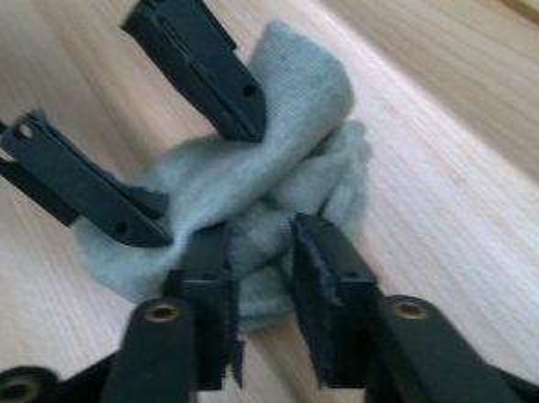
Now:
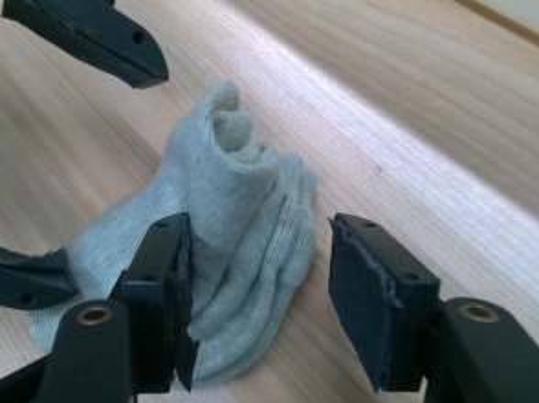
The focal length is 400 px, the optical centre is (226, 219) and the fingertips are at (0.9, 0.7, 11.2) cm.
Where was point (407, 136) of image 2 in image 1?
[489, 151]
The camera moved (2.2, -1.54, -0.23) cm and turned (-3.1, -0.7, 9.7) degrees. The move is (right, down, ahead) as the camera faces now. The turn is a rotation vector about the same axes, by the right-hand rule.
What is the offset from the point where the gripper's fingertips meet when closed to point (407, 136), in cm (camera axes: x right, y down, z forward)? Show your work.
Match in image 1: (489, 151)
Lens distortion: small
Without the rotation = (489, 151) rotated by (3.1, 0.7, -9.7) degrees = (482, 83)
Shift in x = 482 − 407 = 75 px
Pixels from centre = 482 − 226 = 256 px
Depth = (focal length × move right − pixels from centre × move ahead) / shift = (400 × 2.2 − 256 × (-0.23)) / 75 = (880 − (-58.88)) / 75 = 938.88 / 75 = 12.5 cm
Right of the camera = (x − centre x) × depth / focal length = (407 − 226) × 12.5 / 400 = 5.7 cm
Down from the camera = (y − centre y) × depth / focal length = (136 − 219) × 12.5 / 400 = -2.6 cm
From the fingertips = (right, down, depth) − fingertips = (5.7, -2.6, 12.5) − (0.9, 0.7, 11.2) = (4.8, -3.3, 1.3) cm
Would the fingertips close on that exact spot? no
